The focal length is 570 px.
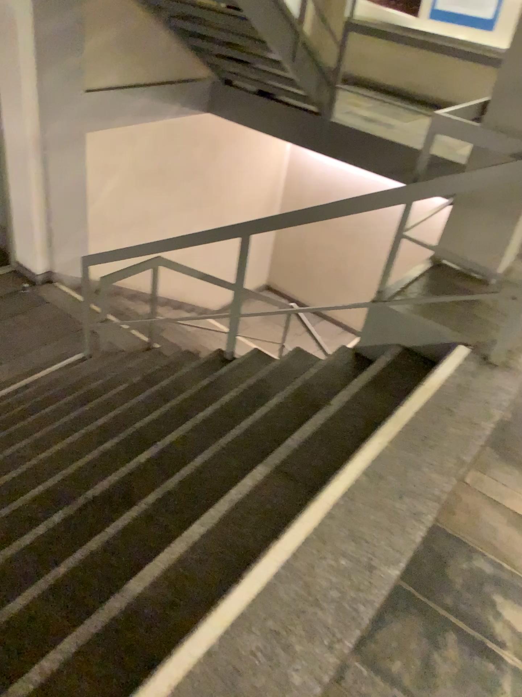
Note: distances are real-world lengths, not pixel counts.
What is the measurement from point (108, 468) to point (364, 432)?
1144 mm

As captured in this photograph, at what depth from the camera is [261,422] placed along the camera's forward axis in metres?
2.58

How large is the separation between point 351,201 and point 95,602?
2.08m

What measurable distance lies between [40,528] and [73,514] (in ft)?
0.42

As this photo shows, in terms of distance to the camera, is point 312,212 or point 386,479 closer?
point 386,479

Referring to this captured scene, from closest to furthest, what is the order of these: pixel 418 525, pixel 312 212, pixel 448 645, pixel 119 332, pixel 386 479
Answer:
pixel 448 645, pixel 418 525, pixel 386 479, pixel 312 212, pixel 119 332

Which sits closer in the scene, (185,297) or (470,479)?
(470,479)

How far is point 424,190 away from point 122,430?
1.84 m

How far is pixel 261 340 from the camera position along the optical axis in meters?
3.81

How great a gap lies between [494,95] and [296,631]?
2719mm

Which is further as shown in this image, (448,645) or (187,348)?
(187,348)

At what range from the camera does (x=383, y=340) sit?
9.47ft

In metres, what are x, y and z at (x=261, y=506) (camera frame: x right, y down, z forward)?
(0.00, 0.56, 1.96)

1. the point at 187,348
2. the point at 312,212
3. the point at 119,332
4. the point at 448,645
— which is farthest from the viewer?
the point at 119,332

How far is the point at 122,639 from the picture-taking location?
154cm

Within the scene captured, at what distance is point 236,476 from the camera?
224cm

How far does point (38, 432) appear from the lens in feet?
10.7

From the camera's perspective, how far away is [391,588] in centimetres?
160

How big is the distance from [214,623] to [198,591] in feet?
0.83

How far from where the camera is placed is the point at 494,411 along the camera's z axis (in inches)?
90.3

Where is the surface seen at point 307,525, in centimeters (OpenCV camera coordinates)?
(15, 57, 177)

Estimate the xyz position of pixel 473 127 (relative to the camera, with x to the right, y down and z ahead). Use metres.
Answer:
(0.93, -0.93, 2.51)

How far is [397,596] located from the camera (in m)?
1.58
